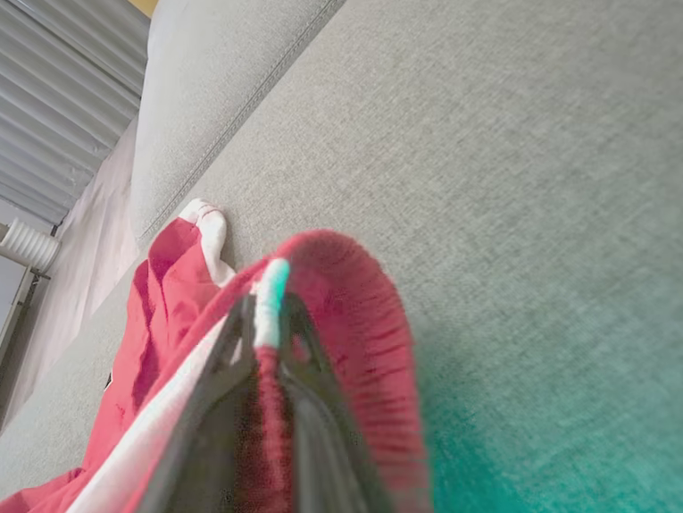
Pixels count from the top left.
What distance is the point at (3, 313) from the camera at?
About 2.22 metres.
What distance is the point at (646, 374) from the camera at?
About 0.09 metres.
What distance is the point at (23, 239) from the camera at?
About 2.78 metres.
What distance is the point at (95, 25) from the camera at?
About 2.92 metres.
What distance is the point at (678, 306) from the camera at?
About 0.09 metres.
